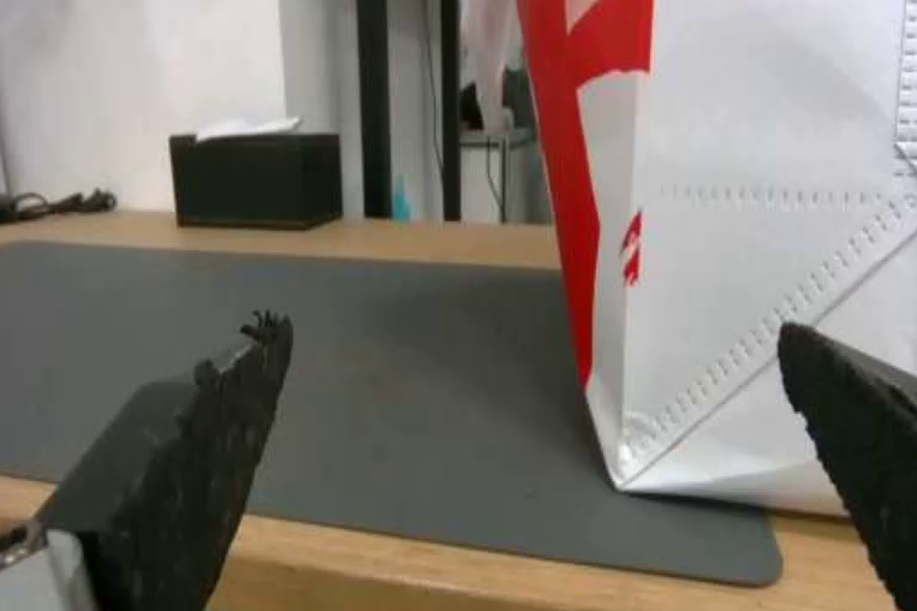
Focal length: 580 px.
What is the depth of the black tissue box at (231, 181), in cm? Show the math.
Real size: about 22.6 cm
Edge pixels: (173, 181), (340, 181)
Size in the image = 340 - 173 = 167 px
Depth = focal length * real size / size in the image = 580 * 22.6 / 167 = 78.5 cm
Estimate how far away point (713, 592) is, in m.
0.23
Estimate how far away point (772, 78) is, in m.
0.22
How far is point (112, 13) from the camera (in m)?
0.91
